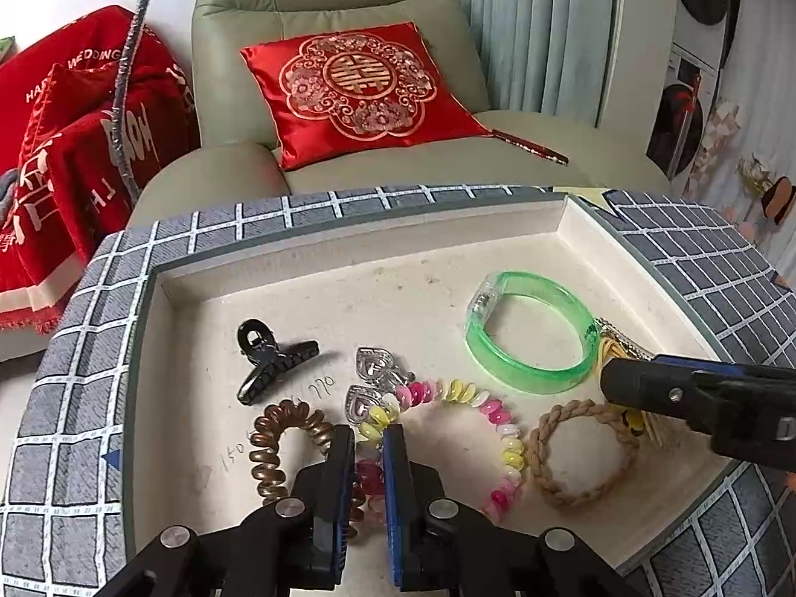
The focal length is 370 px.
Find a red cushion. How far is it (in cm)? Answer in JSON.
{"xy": [340, 92], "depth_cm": 58.5}
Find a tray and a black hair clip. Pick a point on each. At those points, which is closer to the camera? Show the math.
Tray: pixel (394, 285), depth: about 21.5 cm
Black hair clip: pixel (273, 361), depth: about 16.1 cm
Depths: 16.1 < 21.5
Closer: black hair clip
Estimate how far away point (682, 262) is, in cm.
24.7
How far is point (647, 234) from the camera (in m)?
0.272
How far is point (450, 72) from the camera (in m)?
0.771
